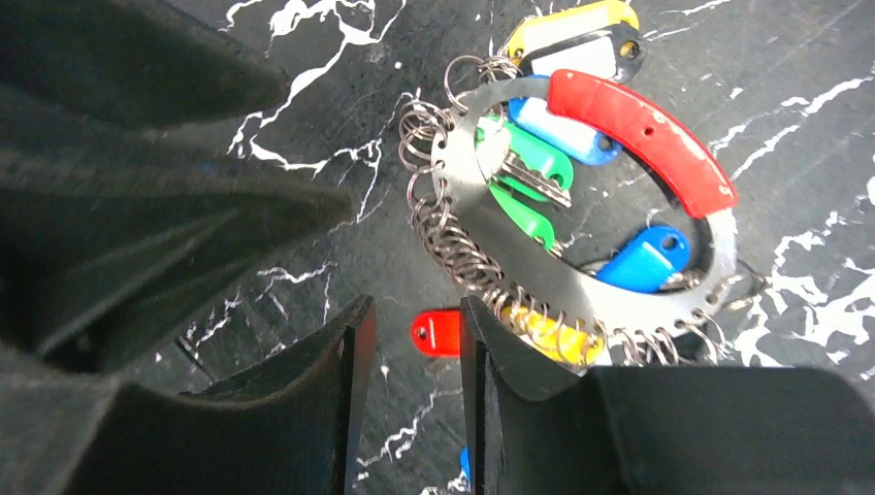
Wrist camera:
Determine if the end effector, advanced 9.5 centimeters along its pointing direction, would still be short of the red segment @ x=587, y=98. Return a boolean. False
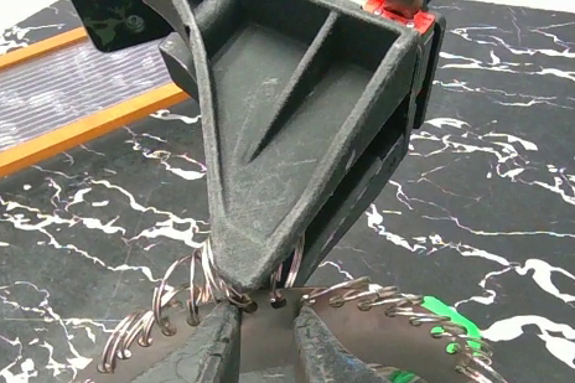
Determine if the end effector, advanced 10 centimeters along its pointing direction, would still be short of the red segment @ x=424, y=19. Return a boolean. False
